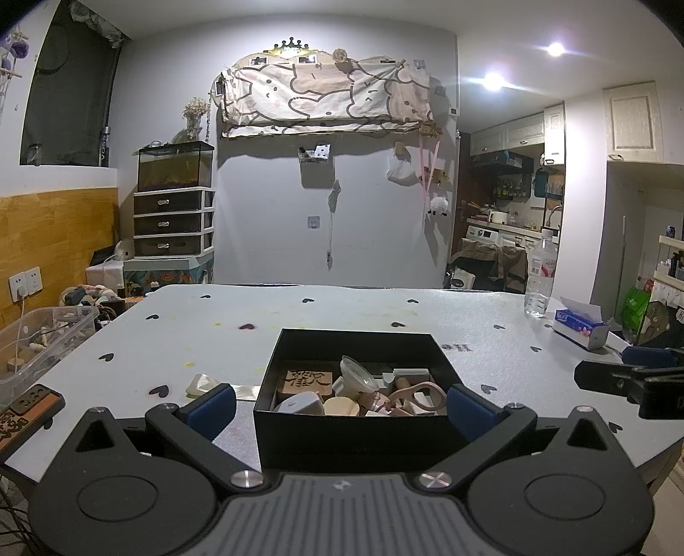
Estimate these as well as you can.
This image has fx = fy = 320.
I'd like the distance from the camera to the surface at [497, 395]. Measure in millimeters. Its depth is about 394 mm.
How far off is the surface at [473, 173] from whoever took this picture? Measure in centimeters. Depth: 331.7 cm.
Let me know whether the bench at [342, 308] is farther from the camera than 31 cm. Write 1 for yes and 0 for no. 1
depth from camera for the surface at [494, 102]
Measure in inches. Looks like 78.4 in.
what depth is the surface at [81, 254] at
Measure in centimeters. About 101.4 cm.
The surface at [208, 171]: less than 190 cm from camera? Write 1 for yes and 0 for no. 1
